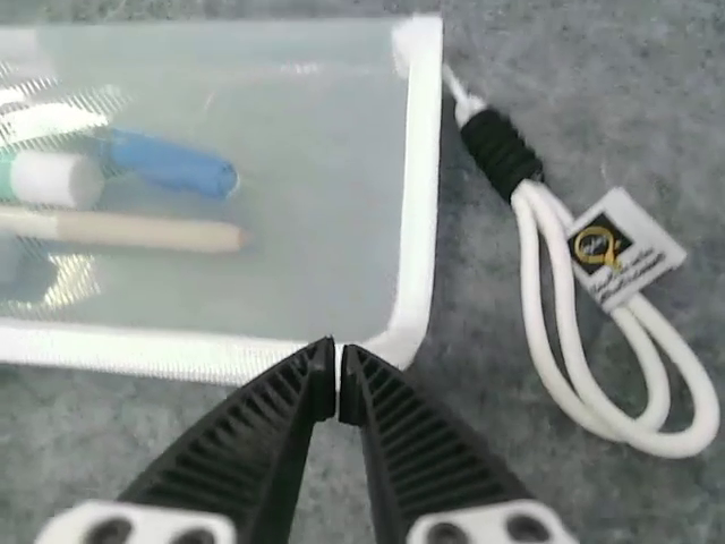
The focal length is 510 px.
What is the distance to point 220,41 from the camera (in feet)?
0.712

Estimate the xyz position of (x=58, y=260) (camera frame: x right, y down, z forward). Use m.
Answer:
(-0.113, -0.004, 0.183)

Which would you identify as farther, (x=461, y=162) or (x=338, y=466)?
(x=461, y=162)

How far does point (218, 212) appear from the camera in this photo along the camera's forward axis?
0.186m

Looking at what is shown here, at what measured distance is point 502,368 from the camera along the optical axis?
0.160 m

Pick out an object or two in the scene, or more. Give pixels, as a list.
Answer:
- cord [495,145]

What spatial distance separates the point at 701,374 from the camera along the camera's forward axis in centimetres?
14.2

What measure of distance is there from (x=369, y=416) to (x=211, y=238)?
0.327 feet

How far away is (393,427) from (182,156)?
13.5 cm

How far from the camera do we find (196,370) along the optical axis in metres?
0.156

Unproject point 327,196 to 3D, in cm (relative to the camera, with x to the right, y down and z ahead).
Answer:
(-1.7, -2.8, 18.5)

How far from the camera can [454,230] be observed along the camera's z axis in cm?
17.8

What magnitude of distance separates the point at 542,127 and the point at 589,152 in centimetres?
1.9

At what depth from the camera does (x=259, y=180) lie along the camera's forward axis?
190 mm

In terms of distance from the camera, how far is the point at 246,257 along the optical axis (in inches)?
7.07

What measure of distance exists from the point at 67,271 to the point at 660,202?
20.8 centimetres

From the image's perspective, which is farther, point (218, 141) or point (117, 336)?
point (218, 141)

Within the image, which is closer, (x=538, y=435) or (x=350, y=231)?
(x=538, y=435)
